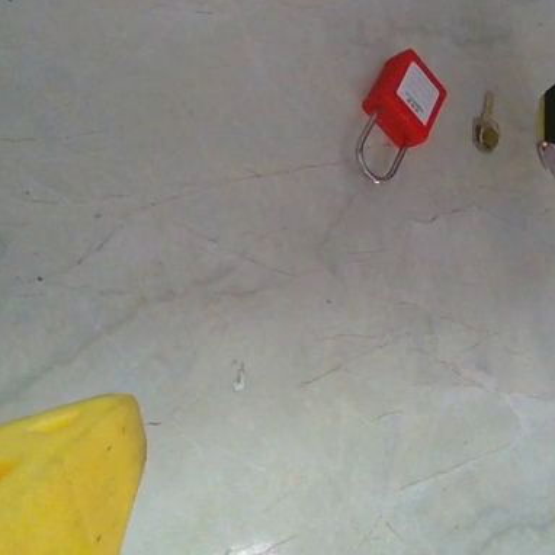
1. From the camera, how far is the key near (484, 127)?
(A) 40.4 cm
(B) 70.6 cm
A
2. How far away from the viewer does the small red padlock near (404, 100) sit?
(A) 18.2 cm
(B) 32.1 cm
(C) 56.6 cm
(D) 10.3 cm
B
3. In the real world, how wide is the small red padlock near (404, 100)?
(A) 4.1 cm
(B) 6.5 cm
A
